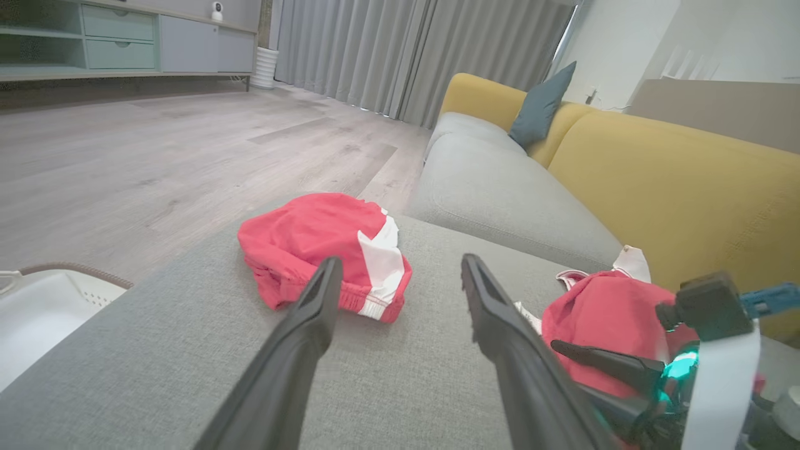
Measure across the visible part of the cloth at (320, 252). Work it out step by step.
Real size: about 16.3 cm
Endpoints: (240, 243), (408, 263)
Size in the image = sqrt((408 - 240)^2 + (263 - 243)^2) = 169 px
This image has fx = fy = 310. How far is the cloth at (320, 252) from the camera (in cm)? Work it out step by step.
Depth = focal length * real size / size in the image = 310 * 16.3 / 169 = 29.9 cm
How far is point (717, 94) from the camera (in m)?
1.059
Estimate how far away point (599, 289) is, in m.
0.305
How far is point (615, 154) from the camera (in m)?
1.045
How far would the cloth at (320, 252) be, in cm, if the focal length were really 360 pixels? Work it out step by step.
Depth = focal length * real size / size in the image = 360 * 16.3 / 169 = 34.7 cm
